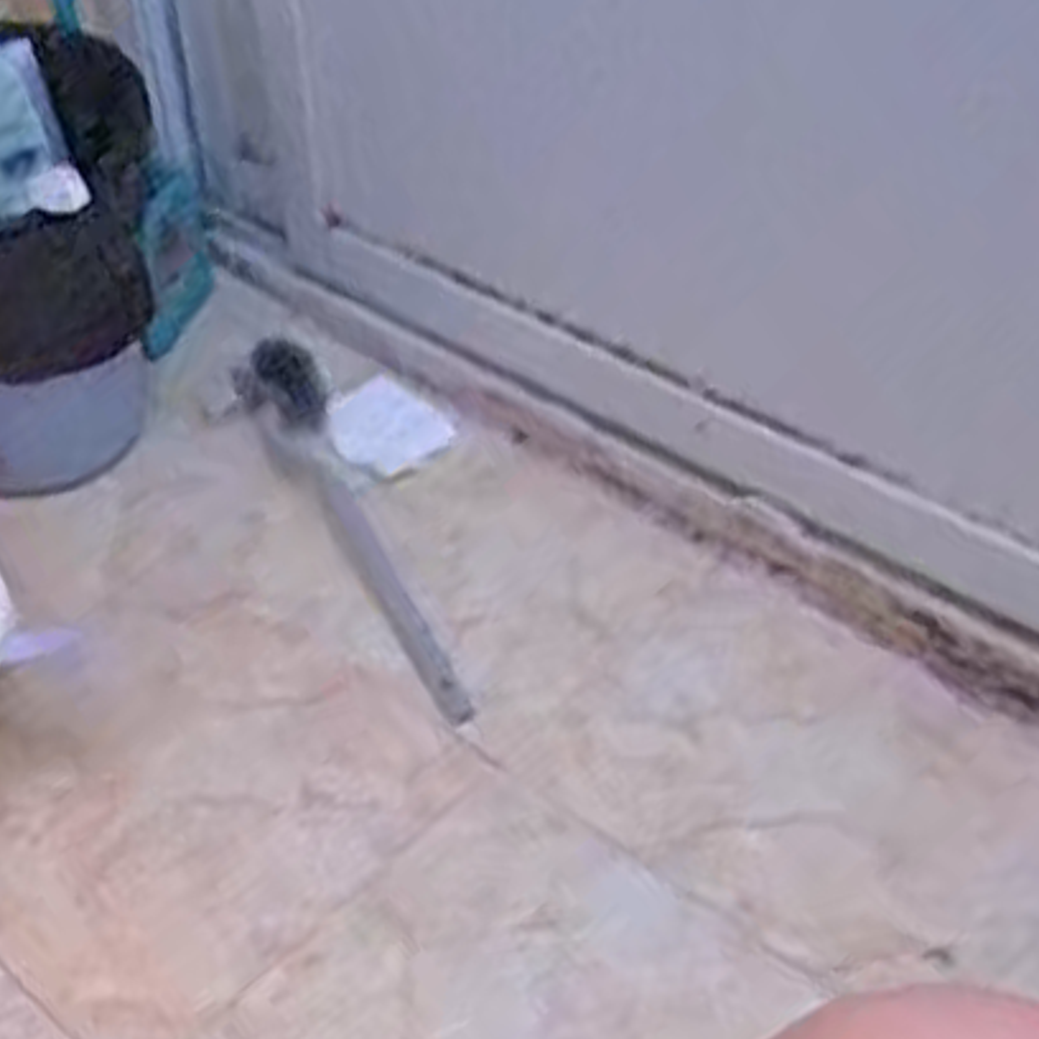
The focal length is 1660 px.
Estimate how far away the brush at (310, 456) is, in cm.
113.3
